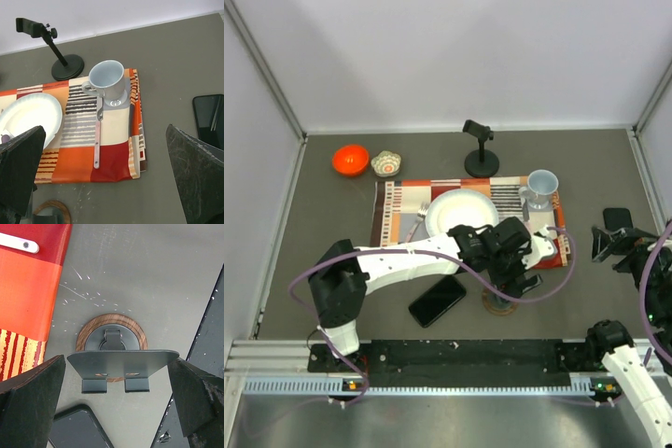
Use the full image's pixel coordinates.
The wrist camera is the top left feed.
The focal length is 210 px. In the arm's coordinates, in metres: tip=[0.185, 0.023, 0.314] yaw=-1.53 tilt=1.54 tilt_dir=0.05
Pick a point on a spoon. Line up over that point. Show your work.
Spoon: pixel (98, 139)
Going straight down, the gripper lands at: (148, 210)
Error right in the picture ≈ -0.102 m
Error up in the picture ≈ 0.156 m
Picture right, in the arm's axes = (cos(yaw), sin(yaw)) = (cos(-1.53), sin(-1.53)) = (0.041, -0.999)
Picture up, in the arm's axes = (-sin(yaw), cos(yaw)) = (0.999, 0.041)
Move = error right · picture right + error up · picture up = -0.102 · (0.041, -0.999) + 0.156 · (0.999, 0.041) = (0.152, 0.108) m
New position = tip + move = (0.185, 0.023) + (0.152, 0.108) = (0.337, 0.131) m
Distance to move = √(0.152² + 0.108²) = 0.186 m
Lined up already (within 0.02 m)? 0.186 ≥ 0.02, so no
